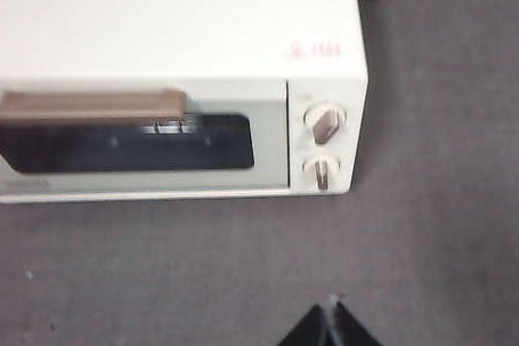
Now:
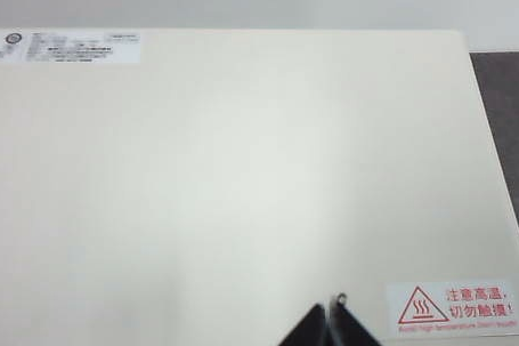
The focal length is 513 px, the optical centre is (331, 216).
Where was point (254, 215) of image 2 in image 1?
[210, 7]
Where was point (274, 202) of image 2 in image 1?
[221, 2]
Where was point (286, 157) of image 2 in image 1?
out of view
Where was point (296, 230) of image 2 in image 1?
[233, 15]
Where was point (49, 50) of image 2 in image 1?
out of view
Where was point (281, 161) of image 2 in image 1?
out of view
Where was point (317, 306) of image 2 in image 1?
on the gripper
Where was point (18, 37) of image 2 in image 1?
out of view
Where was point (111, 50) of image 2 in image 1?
out of view
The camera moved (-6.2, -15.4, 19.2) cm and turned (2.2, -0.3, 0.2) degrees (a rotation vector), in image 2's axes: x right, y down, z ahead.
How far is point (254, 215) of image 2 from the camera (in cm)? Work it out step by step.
In image 1: (210, 7)
Lens distortion: small
Corrected for the turn = (210, 7) rotated by (-2.2, 0.3, -0.2) degrees = (214, 30)
Disparity in y = 30 - 215 = -185 px
Pixels from centre = 30 - 216 = -186 px
Depth = (focal length · move down - pixels from centre · move ahead) / disparity = (513 · (-15.4) - (-186) · 19.2) / (-185) = (-7900.2 - (-3571.2)) / (-185) = -4329 / (-185) = 23.4 cm
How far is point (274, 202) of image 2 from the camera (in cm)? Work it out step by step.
In image 1: (221, 2)
Lens distortion: small
Corrected for the turn = (221, 2) rotated by (-2.2, 0.3, -0.2) degrees = (225, 25)
Disparity in y = 25 - 202 = -177 px
Pixels from centre = 25 - 216 = -191 px
Depth = (focal length · move down - pixels from centre · move ahead) / disparity = (513 · (-15.4) - (-191) · 19.2) / (-177) = (-7900.2 - (-3667.2)) / (-177) = -4233 / (-177) = 23.9 cm
